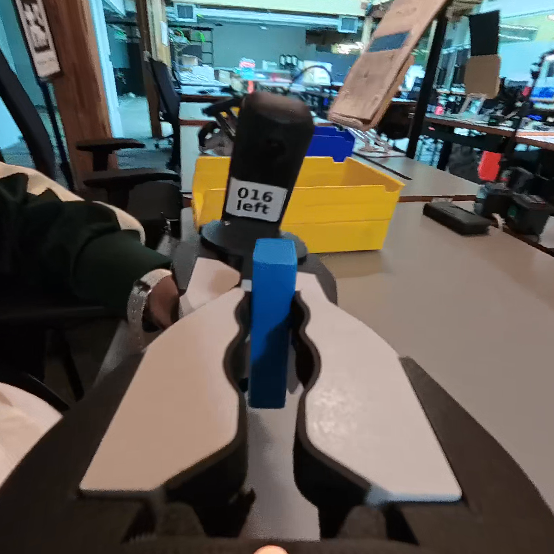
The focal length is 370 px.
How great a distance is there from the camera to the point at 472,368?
35.2cm

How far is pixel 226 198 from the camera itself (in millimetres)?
264

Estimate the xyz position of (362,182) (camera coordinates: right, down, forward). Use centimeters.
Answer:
(14.6, -15.9, 66.4)

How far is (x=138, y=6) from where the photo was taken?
510.3cm

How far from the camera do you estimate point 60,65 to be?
5.122ft

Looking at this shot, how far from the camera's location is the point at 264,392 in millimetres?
140

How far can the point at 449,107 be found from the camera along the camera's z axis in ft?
11.793

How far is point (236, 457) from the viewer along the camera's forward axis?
0.068 metres

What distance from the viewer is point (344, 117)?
132.1cm

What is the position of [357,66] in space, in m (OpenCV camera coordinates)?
(0.282, -0.730, 1.403)

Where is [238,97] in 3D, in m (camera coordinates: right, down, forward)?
(-0.120, -0.544, 1.213)

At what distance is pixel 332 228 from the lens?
1.800ft
